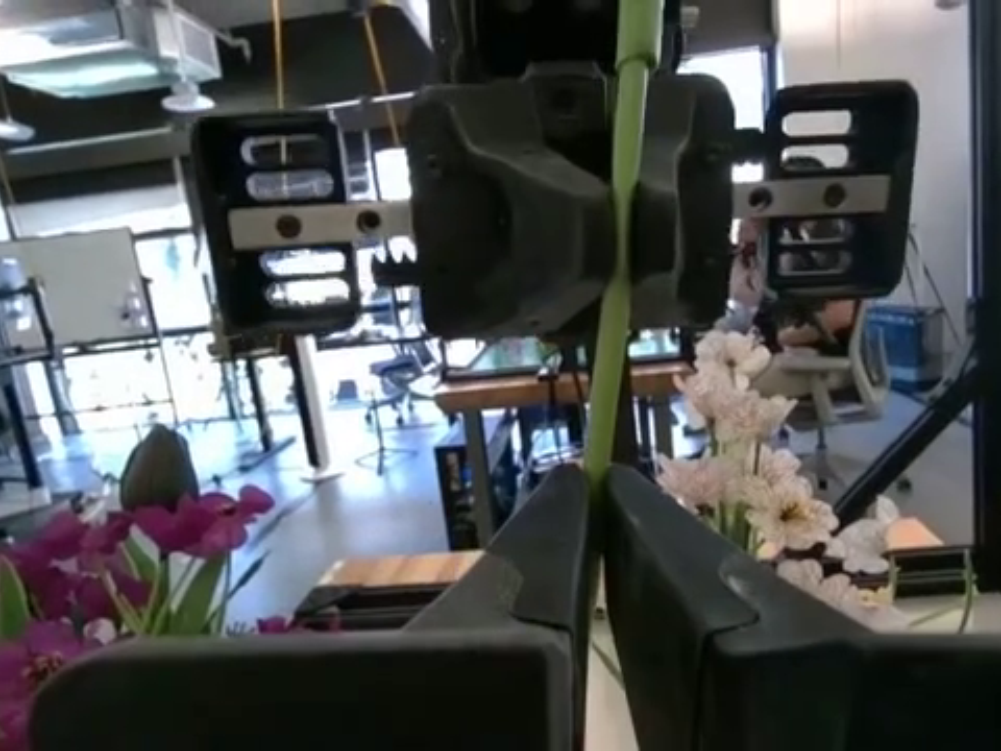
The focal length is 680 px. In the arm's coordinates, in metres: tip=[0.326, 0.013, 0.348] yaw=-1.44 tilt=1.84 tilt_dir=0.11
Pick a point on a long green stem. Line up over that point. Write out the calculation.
Long green stem: at (620, 249)
Where the gripper would land: (594, 499)
Offset right in the picture ≈ 0.009 m
Offset up in the picture ≈ 0.009 m
Picture right, in the arm's axes = (cos(yaw), sin(yaw)) = (cos(-1.44), sin(-1.44)) = (0.130, -0.991)
Picture up, in the arm's axes = (-sin(yaw), cos(yaw)) = (0.991, 0.130)
Move = offset right · picture right + offset up · picture up = 0.009 · (0.130, -0.991) + 0.009 · (0.991, 0.130) = (0.010, -0.008) m
New position = tip + move = (0.326, 0.013) + (0.010, -0.008) = (0.336, 0.005) m
Distance to move = √(0.010² + (-0.008)²) = 0.013 m
Lined up before moving (within 0.02 m)? 0.013 < 0.02, so yes
